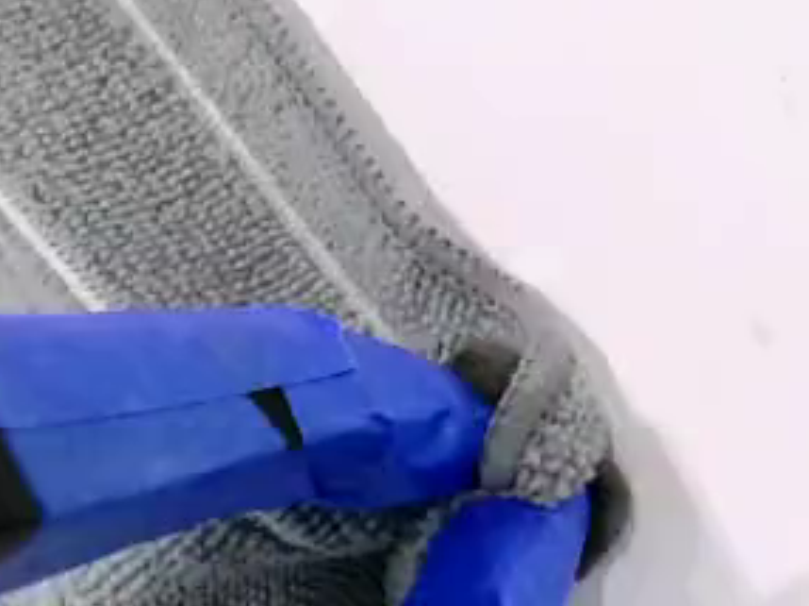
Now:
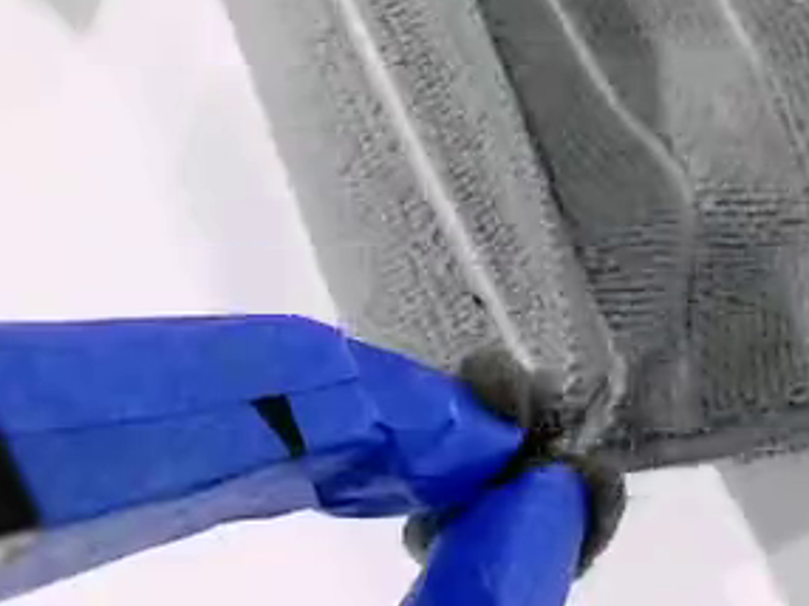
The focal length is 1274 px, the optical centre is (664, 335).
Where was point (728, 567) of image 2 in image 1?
out of view
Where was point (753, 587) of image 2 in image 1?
out of view
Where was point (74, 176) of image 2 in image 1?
out of view
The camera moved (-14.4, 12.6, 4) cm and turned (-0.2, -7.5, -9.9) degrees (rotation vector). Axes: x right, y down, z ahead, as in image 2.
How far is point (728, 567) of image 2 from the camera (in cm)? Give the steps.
Match in image 1: out of view, so can't triangulate
Estimated depth: about 23.0 cm
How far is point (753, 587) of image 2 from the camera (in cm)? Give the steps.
Match in image 1: out of view, so can't triangulate
Estimated depth: about 22.7 cm
